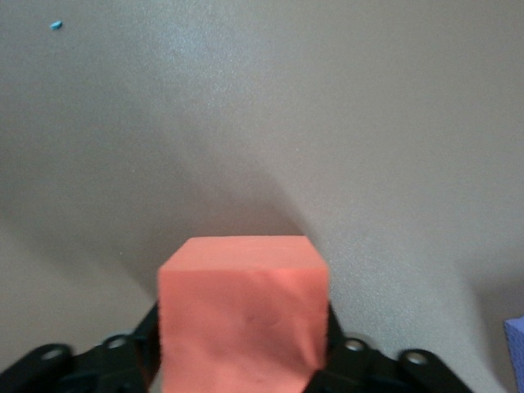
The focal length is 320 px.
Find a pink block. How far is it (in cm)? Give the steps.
Location: (242, 300)
Opposite edges: (160, 314), (327, 314)
Apparent size = 327 - 160 = 167 px
Physical size ≈ 6.1 cm
Depth = focal length × physical size / apparent size = 320 × 6.1 / 167 = 11.7 cm
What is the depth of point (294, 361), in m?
0.117
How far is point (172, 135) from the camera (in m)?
0.166
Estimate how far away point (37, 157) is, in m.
0.165
